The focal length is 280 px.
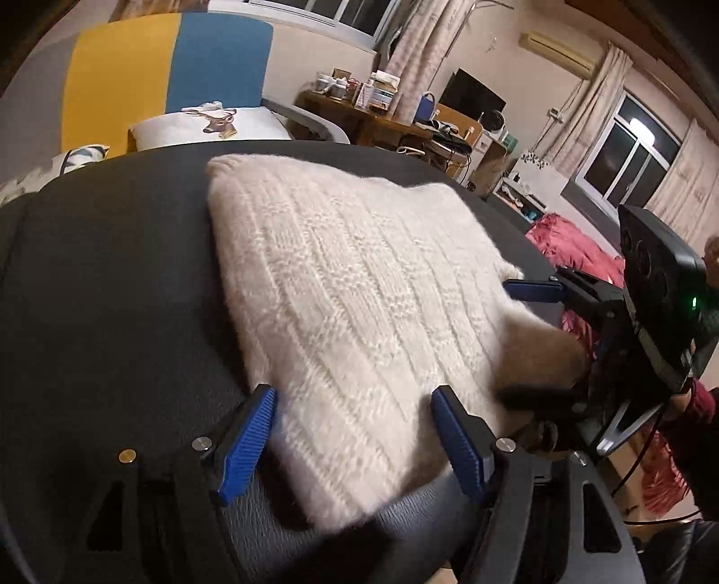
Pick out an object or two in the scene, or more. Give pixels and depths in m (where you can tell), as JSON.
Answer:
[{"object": "cluttered wooden desk", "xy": [382, 117], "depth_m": 1.038}, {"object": "white cushion", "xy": [210, 123], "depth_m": 0.589}, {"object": "red cloth", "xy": [579, 251]}, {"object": "white knitted sweater", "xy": [359, 287], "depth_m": 0.133}, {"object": "dark bench", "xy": [112, 279]}]

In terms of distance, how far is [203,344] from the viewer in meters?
0.150

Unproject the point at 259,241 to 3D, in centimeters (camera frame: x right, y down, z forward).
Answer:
(-5.1, -3.9, 14.1)

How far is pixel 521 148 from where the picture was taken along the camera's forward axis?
2097 millimetres

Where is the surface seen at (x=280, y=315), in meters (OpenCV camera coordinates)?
(-0.034, 0.001, 0.126)

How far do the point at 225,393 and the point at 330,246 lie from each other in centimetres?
9.8

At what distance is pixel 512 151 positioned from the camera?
2.164m

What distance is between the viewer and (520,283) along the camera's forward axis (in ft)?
0.643

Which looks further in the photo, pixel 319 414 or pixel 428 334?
pixel 428 334

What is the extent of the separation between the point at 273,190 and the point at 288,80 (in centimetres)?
141.2

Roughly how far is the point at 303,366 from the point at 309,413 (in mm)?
20

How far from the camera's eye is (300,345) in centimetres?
11.9

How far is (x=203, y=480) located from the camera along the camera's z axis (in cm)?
5.4

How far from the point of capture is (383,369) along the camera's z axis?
118mm

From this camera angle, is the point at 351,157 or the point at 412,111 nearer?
the point at 351,157

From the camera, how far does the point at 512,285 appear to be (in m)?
0.198

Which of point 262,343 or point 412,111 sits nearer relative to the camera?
point 262,343

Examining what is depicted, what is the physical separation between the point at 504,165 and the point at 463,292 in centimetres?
300.3
